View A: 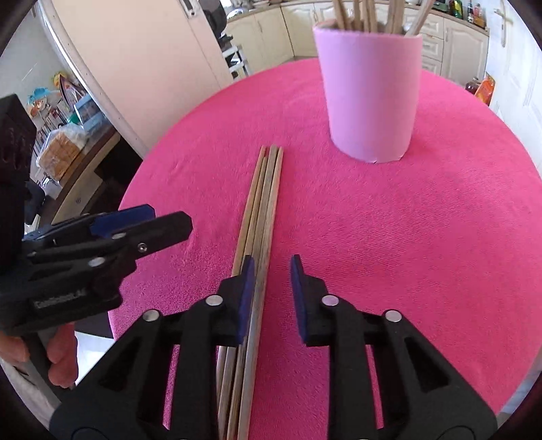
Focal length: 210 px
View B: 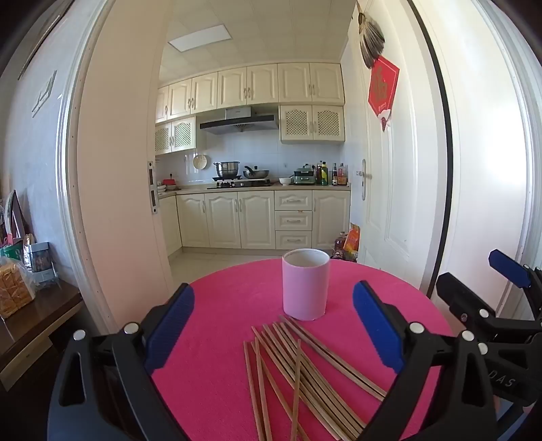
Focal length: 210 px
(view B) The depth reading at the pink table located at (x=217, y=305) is 39.1 centimetres.
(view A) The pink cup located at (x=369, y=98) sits 11.6 centimetres from the camera.
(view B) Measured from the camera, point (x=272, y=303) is 39.9 centimetres away.
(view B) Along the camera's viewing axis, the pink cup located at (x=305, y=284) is 32.5 centimetres out.
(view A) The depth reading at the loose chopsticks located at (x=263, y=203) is 17.2 centimetres.
